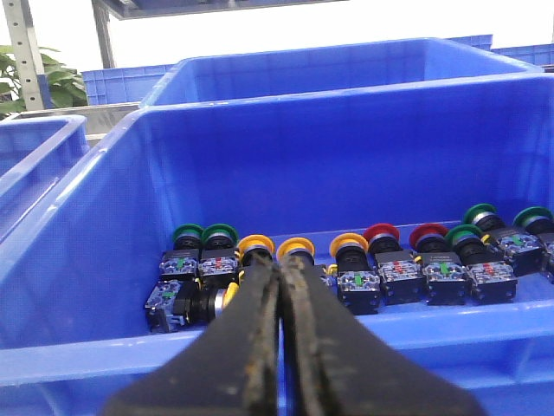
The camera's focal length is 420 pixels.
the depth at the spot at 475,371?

About 16.3 cm.

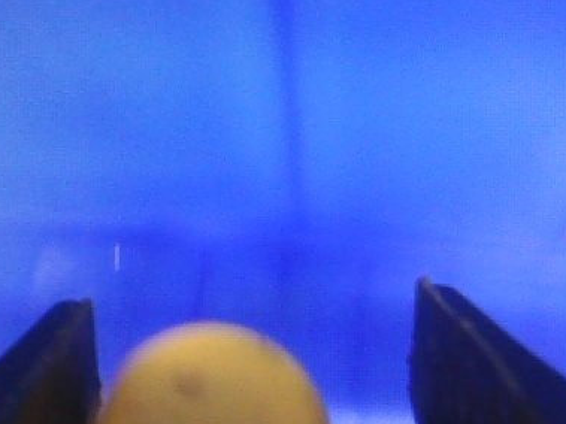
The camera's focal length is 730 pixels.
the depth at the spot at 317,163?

About 16.6 cm.

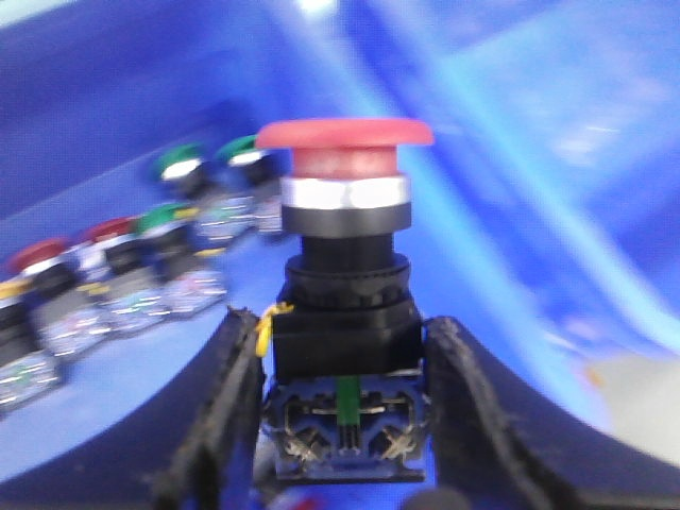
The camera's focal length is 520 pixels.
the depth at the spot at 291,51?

About 28.3 cm.

